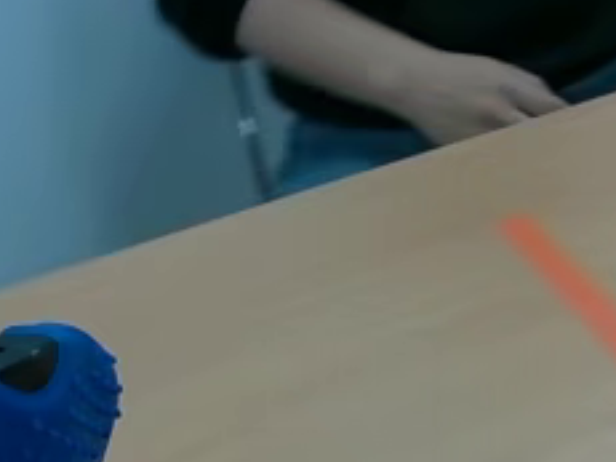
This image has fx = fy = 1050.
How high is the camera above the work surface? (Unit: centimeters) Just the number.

33

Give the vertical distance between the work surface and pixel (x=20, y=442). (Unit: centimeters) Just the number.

26

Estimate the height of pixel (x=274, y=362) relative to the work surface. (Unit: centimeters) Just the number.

0

